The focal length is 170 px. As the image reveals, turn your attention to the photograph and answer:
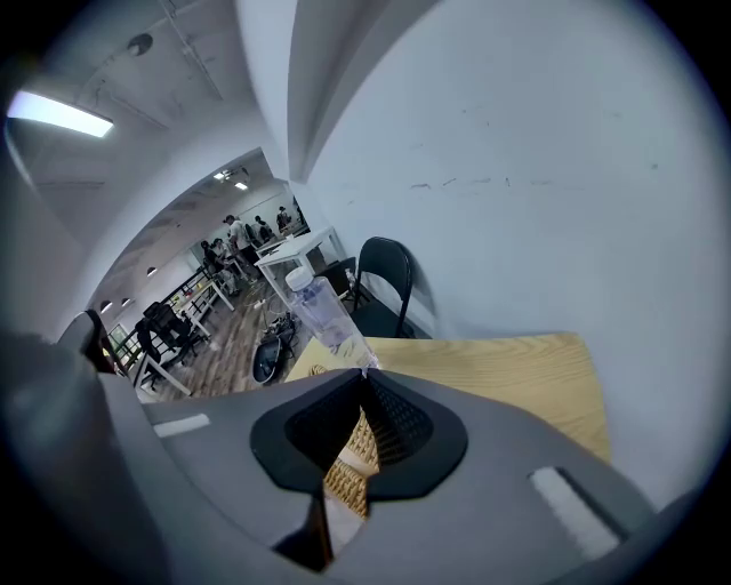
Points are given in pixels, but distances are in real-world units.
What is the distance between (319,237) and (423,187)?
1.304 meters

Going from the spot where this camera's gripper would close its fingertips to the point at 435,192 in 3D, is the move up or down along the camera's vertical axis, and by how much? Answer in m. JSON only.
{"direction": "up", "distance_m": 0.284}

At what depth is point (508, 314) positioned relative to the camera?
0.348m

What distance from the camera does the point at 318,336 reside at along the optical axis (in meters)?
0.242

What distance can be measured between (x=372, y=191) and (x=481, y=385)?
0.705 meters

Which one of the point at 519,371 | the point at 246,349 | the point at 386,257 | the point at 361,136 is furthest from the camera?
the point at 246,349

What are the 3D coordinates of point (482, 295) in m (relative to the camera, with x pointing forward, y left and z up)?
(0.407, -0.302, -0.023)

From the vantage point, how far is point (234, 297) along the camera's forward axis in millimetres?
3351

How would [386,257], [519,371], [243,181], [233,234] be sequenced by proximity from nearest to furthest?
[519,371], [386,257], [233,234], [243,181]

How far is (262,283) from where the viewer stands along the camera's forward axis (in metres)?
3.283

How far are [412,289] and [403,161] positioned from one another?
1.736ft

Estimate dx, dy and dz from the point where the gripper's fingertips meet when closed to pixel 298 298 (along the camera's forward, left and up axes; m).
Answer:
(0.102, 0.081, 0.038)

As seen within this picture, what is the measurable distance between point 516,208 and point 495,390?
0.979ft

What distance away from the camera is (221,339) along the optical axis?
2044 mm

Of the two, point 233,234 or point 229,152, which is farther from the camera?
point 233,234

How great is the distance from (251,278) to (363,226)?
13.276 feet

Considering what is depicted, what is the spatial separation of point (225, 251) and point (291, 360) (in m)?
3.779

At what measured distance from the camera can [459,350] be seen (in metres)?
0.281

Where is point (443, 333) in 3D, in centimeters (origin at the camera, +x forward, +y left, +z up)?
(70.7, -33.1, -20.4)

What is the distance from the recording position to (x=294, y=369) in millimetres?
384

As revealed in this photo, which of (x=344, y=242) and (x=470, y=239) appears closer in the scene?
(x=470, y=239)

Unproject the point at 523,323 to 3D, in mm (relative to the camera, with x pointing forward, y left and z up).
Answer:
(314, -358, -86)

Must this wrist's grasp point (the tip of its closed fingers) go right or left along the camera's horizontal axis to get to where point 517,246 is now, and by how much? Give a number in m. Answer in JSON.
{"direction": "right", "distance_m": 0.287}

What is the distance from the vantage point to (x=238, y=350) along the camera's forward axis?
171.4 centimetres

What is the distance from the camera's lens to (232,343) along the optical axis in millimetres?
1870

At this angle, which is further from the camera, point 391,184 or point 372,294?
point 372,294

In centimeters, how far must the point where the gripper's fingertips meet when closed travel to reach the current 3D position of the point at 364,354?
18.8
